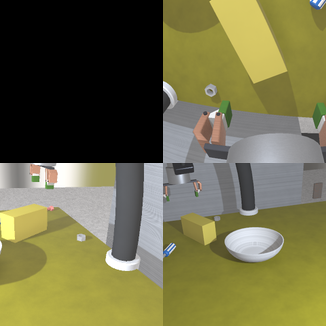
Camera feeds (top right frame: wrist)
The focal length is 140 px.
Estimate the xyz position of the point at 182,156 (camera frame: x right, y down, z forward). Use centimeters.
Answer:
(-28.2, 31.9, 51.4)

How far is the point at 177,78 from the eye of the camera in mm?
343

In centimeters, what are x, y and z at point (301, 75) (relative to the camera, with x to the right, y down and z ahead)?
(12.3, -1.3, 28.5)

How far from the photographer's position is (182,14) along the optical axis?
0.840ft

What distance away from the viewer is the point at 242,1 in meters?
0.161

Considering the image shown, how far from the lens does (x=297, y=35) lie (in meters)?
0.244

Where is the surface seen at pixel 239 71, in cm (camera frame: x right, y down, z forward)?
(-1.0, -2.1, 30.4)

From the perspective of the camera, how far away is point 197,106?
79.4cm

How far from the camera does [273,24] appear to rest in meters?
0.242

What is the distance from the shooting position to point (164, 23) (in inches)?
10.66

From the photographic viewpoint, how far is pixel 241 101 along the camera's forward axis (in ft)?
1.137

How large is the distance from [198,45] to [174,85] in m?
0.147

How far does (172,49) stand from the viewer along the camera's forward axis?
0.302 m
